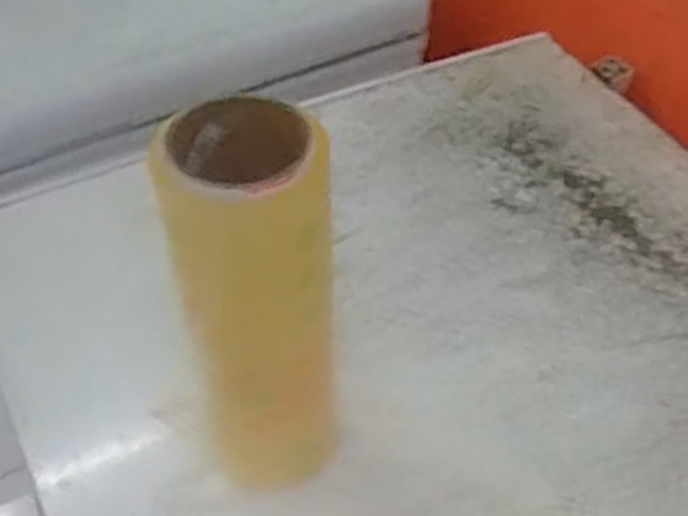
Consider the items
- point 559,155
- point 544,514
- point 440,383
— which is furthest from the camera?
point 559,155

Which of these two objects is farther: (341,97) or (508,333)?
(341,97)

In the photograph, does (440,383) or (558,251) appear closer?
(440,383)

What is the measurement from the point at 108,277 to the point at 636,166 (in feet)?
1.942

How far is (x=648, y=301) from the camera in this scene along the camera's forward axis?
85.1 centimetres

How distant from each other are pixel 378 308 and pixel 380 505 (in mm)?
194

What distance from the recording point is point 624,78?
3.798ft

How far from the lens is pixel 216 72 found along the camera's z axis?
3.815ft

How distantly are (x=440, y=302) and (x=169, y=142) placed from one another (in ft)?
1.240

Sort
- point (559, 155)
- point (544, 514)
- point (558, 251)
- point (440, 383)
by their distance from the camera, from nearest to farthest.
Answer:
1. point (544, 514)
2. point (440, 383)
3. point (558, 251)
4. point (559, 155)

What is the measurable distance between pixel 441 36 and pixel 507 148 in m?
0.435

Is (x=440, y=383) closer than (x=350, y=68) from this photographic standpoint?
Yes

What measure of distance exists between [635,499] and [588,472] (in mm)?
41

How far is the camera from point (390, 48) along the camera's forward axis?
1.267 m

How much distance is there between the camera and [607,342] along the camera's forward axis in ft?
2.670

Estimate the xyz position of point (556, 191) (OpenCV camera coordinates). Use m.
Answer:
(0.230, -0.072, 0.961)

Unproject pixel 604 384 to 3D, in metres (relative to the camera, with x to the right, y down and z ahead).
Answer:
(0.228, 0.111, 0.780)

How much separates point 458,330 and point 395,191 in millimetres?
185

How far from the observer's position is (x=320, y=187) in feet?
1.730

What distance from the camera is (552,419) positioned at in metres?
0.750

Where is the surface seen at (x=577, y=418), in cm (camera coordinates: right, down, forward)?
(19.7, 13.5, 75.3)

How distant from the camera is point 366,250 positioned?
85.7 cm

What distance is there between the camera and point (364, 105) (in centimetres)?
105.8
